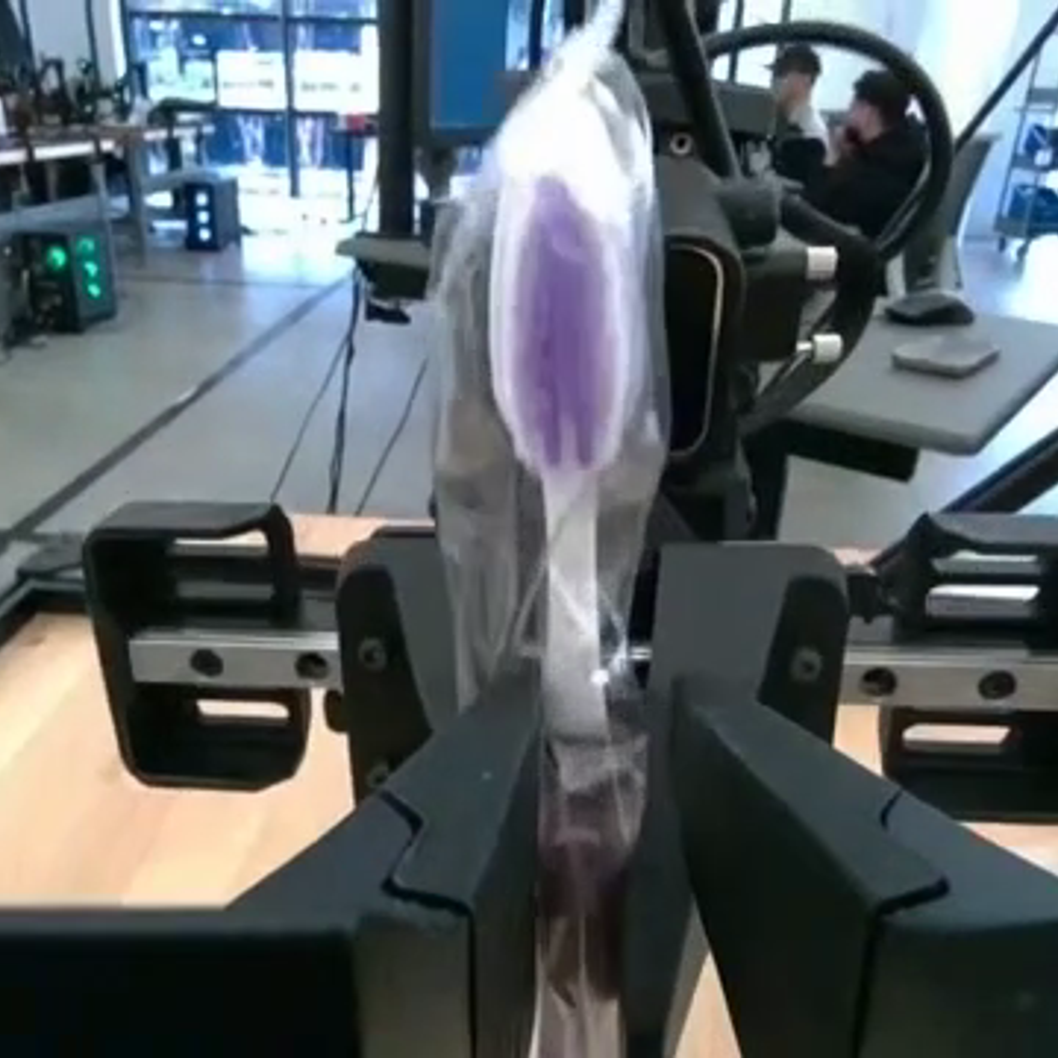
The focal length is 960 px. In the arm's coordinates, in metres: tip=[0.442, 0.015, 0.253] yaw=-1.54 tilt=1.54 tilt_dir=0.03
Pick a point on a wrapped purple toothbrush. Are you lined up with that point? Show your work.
Wrapped purple toothbrush: at (559, 351)
Where the gripper would land if it went straight down: (600, 709)
Error right in the picture ≈ -0.006 m
Error up in the picture ≈ 0.013 m
Picture right, in the arm's axes = (cos(yaw), sin(yaw)) = (cos(-1.54), sin(-1.54)) = (0.031, -1.000)
Picture up, in the arm's axes = (-sin(yaw), cos(yaw)) = (1.000, 0.031)
Move = error right × picture right + error up × picture up = -0.006 × (0.031, -1.000) + 0.013 × (1.000, 0.031) = (0.013, 0.006) m
Target = tip + move = (0.442, 0.015) + (0.013, 0.006) = (0.455, 0.021) m
Length of the move = √(0.013² + 0.006²) = 0.014 m
Lined up (within 0.02 m)? 0.014 < 0.02, so yes
